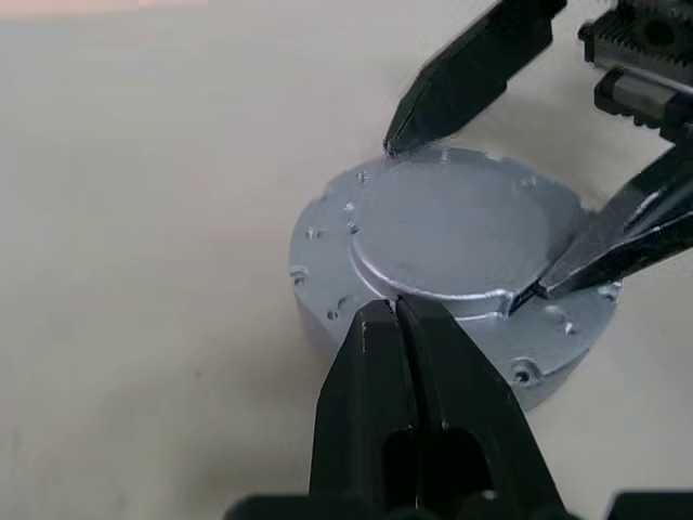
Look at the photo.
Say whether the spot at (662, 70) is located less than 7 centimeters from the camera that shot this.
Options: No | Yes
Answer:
No
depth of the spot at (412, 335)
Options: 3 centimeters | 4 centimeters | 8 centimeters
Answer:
8 centimeters
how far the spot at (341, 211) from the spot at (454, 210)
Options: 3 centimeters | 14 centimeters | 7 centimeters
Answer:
3 centimeters
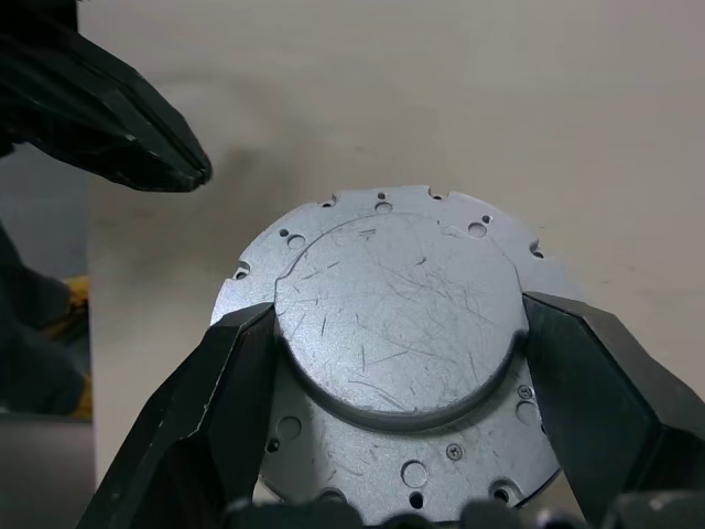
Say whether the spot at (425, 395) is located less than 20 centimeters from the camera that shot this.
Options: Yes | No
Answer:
Yes
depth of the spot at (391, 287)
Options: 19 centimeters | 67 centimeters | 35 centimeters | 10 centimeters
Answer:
10 centimeters
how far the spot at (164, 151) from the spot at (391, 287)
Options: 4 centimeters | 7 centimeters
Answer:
7 centimeters
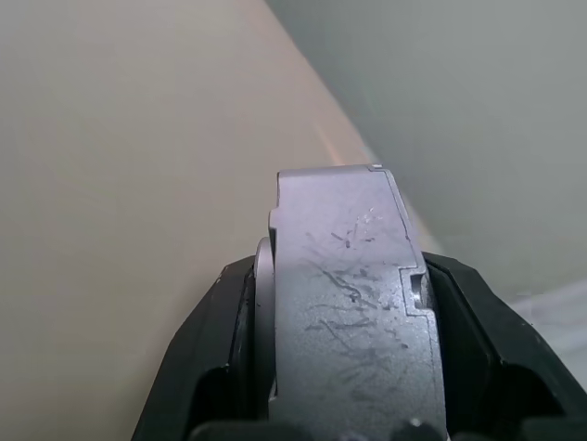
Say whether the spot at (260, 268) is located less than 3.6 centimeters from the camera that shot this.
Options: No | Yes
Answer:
No
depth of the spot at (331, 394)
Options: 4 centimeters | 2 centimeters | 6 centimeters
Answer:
6 centimeters
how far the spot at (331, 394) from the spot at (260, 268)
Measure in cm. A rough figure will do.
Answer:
3 centimeters
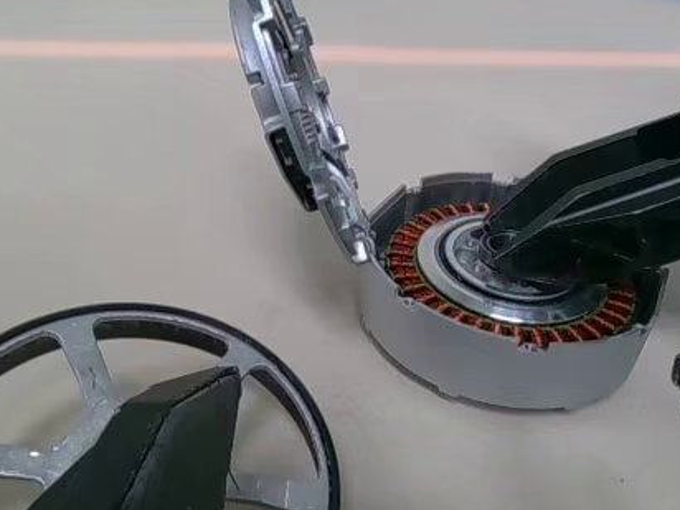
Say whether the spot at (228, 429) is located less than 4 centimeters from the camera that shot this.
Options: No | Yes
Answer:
No
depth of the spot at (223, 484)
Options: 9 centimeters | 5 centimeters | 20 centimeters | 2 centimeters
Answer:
9 centimeters
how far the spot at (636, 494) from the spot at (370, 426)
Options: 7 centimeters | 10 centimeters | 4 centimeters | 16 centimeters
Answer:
7 centimeters
